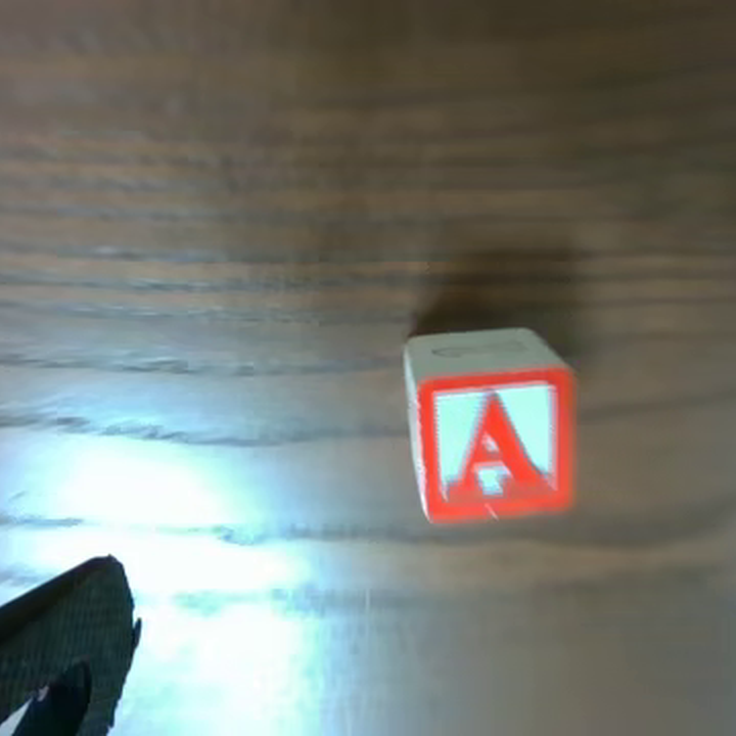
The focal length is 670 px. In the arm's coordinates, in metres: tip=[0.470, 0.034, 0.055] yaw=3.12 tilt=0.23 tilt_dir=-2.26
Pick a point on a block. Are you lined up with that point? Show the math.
Block: at (487, 379)
Where the gripper would land: (417, 500)
Offset right in the picture ≈ 0.013 m
Offset up in the picture ≈ 0.024 m
Picture right, in the arm's axes = (cos(yaw), sin(yaw)) = (cos(3.12), sin(3.12)) = (-1.000, 0.022)
Picture up, in the arm's axes = (-sin(yaw), cos(yaw)) = (-0.022, -1.000)
Move = offset right × picture right + offset up × picture up = 0.013 × (-1.000, 0.022) + 0.024 × (-0.022, -1.000) = (-0.014, -0.024) m
New position = tip + move = (0.470, 0.034) + (-0.014, -0.024) = (0.456, 0.010) m
Distance to move = √((-0.014)² + (-0.024)²) = 0.028 m
Lined up (within 0.02 m)? 0.028 ≥ 0.02, so no
